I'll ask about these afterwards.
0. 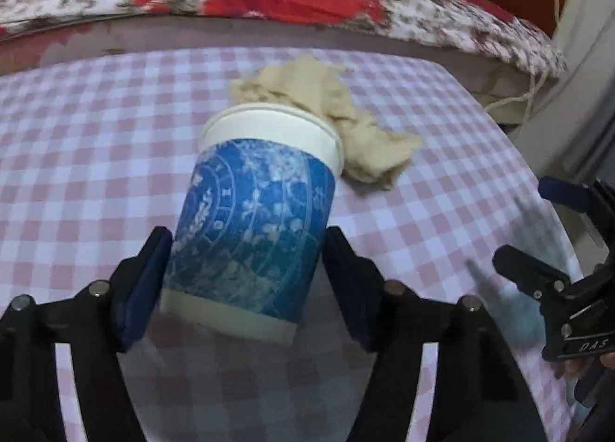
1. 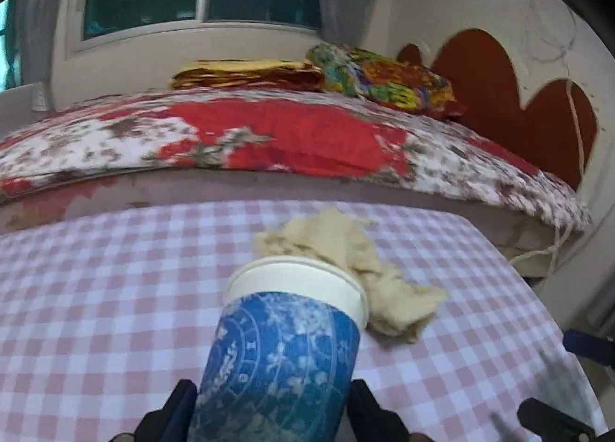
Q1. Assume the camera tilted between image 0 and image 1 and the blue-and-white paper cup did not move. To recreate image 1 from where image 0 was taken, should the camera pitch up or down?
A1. up

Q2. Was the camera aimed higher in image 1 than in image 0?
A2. yes

